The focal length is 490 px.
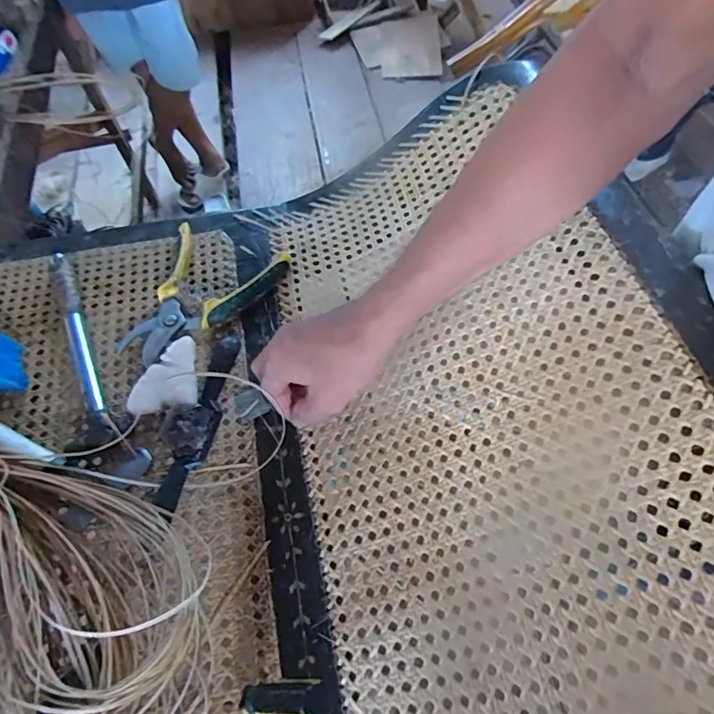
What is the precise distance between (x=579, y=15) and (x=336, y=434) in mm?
1312

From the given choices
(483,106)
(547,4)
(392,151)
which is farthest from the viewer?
(547,4)

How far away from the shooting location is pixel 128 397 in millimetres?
468

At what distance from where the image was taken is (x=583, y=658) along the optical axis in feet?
0.97

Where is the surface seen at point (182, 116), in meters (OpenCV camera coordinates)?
(-0.533, -0.734, 1.487)

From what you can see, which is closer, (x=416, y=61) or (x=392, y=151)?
(x=392, y=151)

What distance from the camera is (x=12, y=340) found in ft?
1.62

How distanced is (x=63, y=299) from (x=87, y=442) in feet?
0.54

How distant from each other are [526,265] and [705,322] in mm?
132

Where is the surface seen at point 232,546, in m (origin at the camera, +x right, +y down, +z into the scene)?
(-0.102, 0.156, 0.400)

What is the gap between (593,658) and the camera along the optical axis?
0.964 ft

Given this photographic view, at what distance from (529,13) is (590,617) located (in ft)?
4.37

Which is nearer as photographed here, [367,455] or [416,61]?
[367,455]

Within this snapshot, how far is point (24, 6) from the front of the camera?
96.4cm

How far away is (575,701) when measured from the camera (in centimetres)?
29.1

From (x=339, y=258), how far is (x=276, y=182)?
4.161ft

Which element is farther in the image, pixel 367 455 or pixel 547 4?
pixel 547 4

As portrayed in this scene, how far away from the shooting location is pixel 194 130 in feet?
5.10

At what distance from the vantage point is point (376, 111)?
1769 mm

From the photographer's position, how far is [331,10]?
203.2 cm

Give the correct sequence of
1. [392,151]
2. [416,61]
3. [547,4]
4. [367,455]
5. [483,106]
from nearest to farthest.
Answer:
[367,455], [483,106], [392,151], [547,4], [416,61]

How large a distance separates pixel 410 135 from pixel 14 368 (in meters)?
0.47

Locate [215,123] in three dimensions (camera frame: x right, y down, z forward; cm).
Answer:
(-53.2, -88.1, 183.5)
